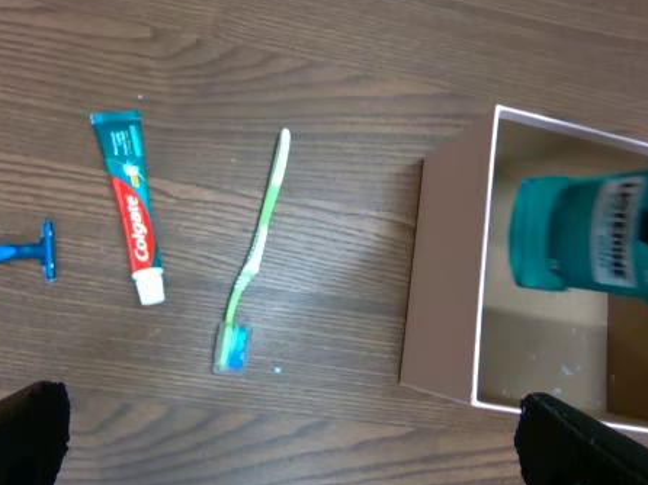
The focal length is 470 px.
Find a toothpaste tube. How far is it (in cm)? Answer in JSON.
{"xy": [116, 125], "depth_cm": 34.3}
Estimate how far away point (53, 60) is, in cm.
35.4
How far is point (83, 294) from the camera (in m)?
0.329
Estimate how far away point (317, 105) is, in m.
0.387
